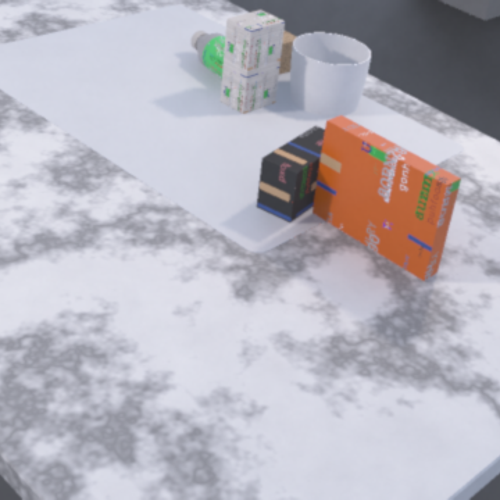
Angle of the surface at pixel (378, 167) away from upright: 0°
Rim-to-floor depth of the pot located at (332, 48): 7.4 centimeters
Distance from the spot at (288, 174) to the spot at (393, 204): 12.8 centimeters
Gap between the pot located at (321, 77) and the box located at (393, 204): 23.7 centimeters
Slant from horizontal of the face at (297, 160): 0°
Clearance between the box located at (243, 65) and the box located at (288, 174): 16.7 centimeters
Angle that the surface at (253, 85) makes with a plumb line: 0°
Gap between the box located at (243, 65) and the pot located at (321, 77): 2.1 centimeters
